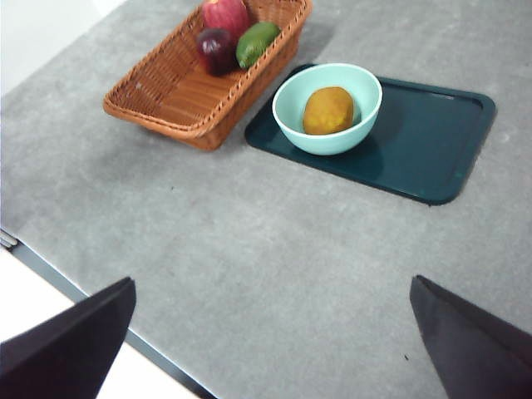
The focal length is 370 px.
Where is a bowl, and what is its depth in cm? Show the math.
Location: (361, 83)
Edges: (283, 131), (379, 83)
Apparent span = √((379 - 283)² + (131 - 83)²) = 107 px
Real span ≈ 11.5 cm
Distance from the camera = focal length · real span / apparent span = 370 · 11.5 / 107 = 39.8 cm
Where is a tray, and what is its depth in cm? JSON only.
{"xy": [421, 145], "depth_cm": 41.6}
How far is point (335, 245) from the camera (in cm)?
37.3
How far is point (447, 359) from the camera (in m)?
0.10
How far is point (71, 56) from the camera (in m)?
0.73
